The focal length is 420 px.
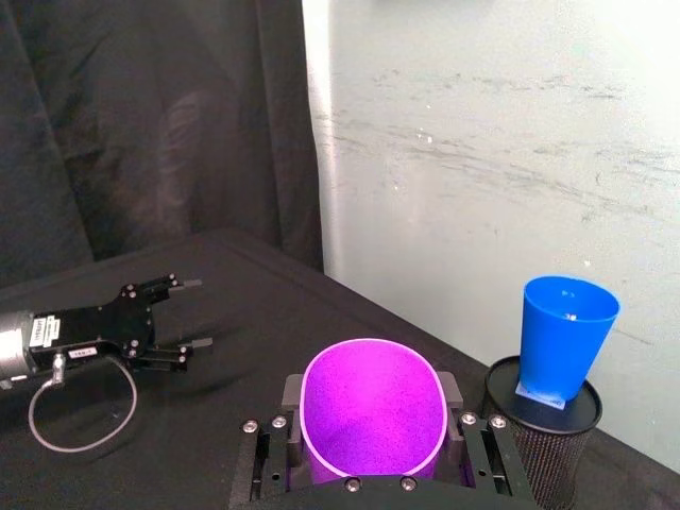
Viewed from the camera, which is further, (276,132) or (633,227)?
(276,132)

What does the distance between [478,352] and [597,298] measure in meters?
0.573

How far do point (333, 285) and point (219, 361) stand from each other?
0.229m

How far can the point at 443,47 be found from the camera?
707mm

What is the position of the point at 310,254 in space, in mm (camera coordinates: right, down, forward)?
(-72, -4, 1070)

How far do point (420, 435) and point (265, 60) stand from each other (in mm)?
816

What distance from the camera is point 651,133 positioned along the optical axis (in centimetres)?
51.3

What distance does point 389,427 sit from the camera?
0.554 ft

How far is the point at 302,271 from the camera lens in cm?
72.0

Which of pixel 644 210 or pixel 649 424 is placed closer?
pixel 644 210

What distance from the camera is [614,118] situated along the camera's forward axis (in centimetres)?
54.0

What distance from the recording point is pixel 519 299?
73.9 cm

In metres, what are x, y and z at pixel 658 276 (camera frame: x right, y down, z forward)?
(0.427, 0.028, 0.555)

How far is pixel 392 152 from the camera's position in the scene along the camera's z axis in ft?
2.878

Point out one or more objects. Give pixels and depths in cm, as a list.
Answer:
- purple cup [372, 409]: 16.9 cm
- blue cup [565, 334]: 28.4 cm

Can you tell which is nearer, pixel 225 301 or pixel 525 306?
pixel 525 306

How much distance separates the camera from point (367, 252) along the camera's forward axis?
105.5 cm

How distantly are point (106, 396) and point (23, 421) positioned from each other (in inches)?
3.10
